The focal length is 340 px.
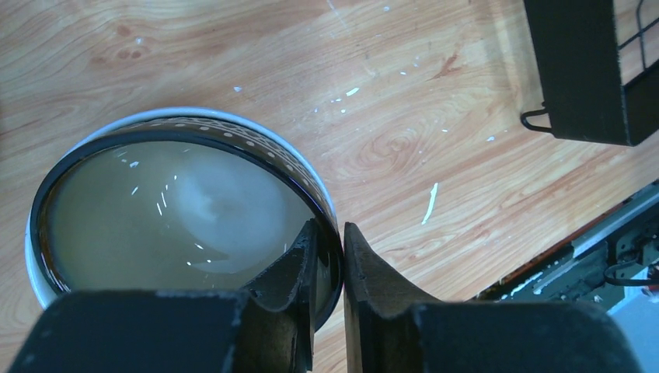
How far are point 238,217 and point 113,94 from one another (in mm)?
88

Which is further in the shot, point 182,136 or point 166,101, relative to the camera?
point 166,101

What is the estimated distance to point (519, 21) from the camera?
245 mm

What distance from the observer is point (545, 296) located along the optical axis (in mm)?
352

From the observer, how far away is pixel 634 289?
0.413 m

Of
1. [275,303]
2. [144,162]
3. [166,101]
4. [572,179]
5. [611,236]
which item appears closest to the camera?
[275,303]

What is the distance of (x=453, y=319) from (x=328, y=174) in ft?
0.622

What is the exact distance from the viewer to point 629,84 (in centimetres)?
26.7

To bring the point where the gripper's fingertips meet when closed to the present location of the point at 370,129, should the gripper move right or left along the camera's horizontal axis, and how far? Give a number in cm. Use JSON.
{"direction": "right", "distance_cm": 2.4}

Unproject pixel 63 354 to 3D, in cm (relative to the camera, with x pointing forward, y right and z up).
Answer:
(3.1, -2.5, -1.5)

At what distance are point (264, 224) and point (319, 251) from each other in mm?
44

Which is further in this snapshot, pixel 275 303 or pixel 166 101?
pixel 166 101

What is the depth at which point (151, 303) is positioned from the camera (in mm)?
34

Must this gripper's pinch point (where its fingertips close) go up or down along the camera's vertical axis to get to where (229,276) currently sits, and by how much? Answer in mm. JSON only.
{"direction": "down", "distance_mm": 26}

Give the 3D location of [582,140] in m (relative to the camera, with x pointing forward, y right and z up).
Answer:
(0.233, 0.173, 0.035)

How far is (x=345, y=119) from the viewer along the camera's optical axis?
21.5cm

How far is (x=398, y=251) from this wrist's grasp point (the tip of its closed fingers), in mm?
125

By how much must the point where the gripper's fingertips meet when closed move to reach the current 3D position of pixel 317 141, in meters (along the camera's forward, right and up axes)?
(0.062, -0.010, 0.048)

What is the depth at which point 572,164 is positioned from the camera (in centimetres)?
30.9

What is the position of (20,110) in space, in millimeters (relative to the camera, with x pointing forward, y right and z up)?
(155, -146, 37)

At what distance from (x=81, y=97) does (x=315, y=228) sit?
134 mm

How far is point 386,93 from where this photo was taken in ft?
0.724

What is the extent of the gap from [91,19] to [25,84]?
42 millimetres

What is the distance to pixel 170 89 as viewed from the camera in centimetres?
17.5

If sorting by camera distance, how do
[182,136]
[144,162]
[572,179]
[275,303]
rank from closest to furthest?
1. [275,303]
2. [182,136]
3. [144,162]
4. [572,179]

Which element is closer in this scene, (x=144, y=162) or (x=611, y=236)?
(x=144, y=162)

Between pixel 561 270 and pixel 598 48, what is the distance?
247 millimetres
